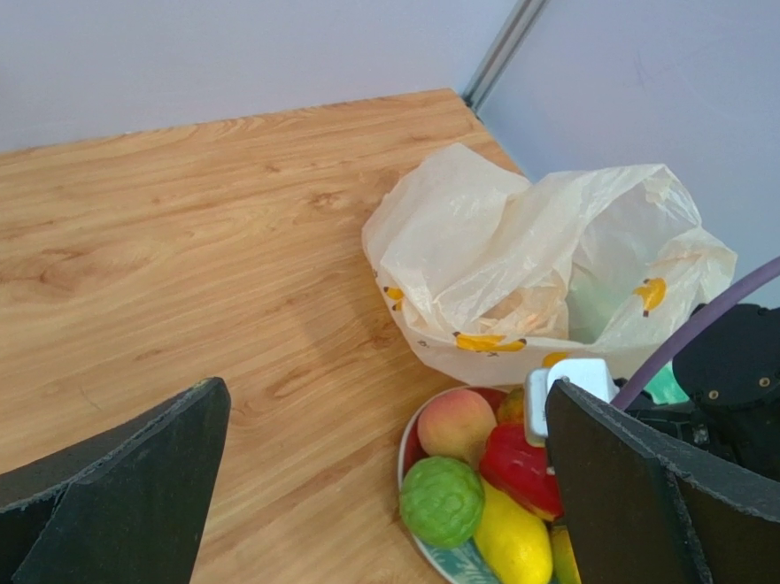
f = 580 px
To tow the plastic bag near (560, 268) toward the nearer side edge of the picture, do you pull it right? Yes.
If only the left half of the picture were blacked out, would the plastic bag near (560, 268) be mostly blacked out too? No.
